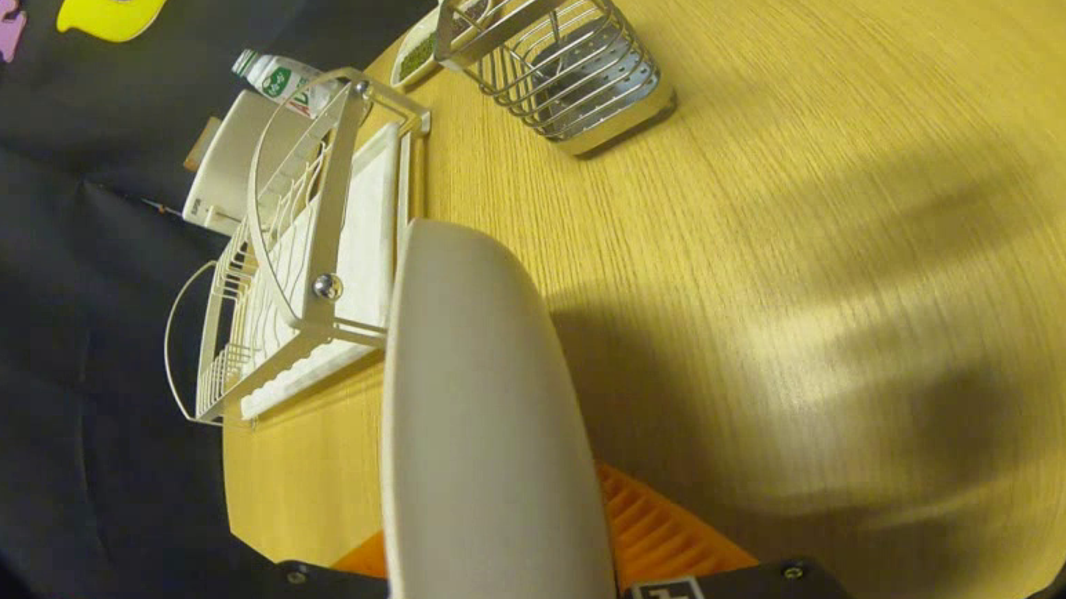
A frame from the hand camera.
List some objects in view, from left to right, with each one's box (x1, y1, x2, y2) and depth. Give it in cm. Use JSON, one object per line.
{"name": "white dish rack", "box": [164, 69, 429, 425], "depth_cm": 25.5}
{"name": "bottle with green label", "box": [232, 48, 346, 117], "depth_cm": 40.2}

